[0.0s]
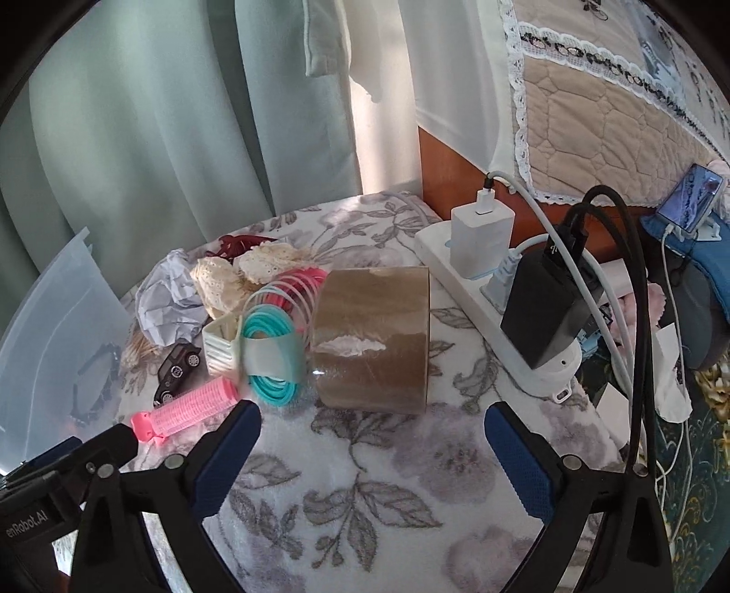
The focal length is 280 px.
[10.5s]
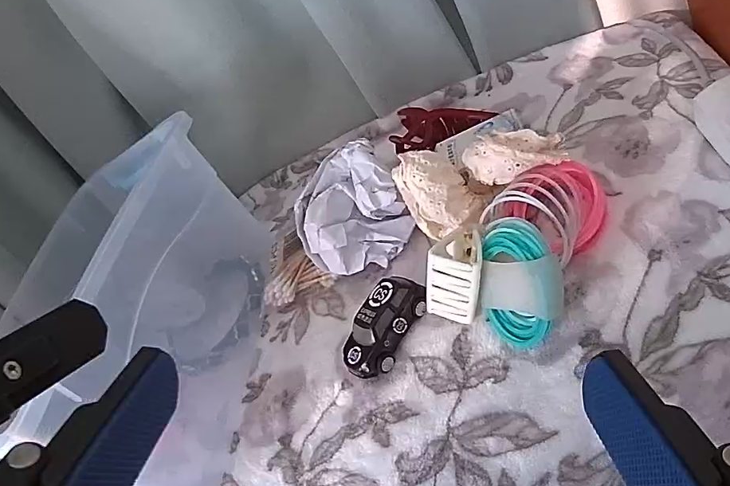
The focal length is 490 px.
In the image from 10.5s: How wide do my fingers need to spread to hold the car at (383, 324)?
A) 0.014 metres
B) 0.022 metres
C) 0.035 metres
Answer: C
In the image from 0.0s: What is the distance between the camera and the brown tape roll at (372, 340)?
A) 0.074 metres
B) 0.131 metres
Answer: B
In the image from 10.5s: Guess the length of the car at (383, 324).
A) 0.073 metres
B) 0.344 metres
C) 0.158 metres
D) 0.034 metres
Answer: A
